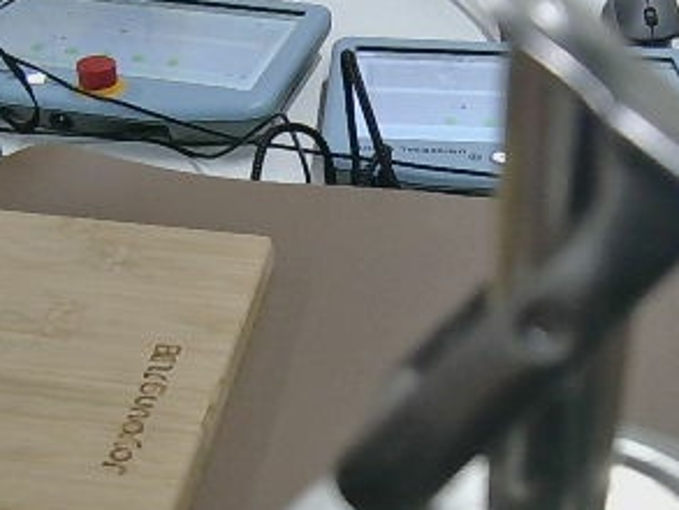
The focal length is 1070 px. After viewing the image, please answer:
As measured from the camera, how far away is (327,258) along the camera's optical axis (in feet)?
1.626

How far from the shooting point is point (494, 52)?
0.888 m

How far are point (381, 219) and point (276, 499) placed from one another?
0.192 meters

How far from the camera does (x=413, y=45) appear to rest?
35.32 inches

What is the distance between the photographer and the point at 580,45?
13.4 cm

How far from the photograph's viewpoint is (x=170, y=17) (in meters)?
0.927

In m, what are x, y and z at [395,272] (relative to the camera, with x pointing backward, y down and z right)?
(-0.487, 0.008, 0.025)

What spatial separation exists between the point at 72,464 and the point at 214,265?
0.125m

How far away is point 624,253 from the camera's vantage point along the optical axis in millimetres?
132

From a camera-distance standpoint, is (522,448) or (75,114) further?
(75,114)

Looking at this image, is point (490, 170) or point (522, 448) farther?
point (490, 170)

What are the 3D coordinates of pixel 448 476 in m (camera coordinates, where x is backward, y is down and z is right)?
(-0.152, 0.032, 0.016)

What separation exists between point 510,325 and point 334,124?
0.642m

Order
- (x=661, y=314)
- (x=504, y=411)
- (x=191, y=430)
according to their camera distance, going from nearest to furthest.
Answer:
(x=504, y=411) → (x=191, y=430) → (x=661, y=314)

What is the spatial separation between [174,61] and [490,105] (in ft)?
0.807

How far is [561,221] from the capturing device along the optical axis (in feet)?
0.442

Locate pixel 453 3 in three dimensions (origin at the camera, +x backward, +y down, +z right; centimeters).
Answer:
(-106.4, -24.4, 11.1)

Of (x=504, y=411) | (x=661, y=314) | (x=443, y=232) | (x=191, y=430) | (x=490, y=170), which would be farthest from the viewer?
(x=490, y=170)

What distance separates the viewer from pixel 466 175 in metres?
0.705

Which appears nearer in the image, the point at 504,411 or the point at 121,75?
the point at 504,411

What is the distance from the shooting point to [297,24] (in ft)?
2.982

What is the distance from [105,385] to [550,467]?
0.264 meters

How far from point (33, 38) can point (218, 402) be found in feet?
1.881
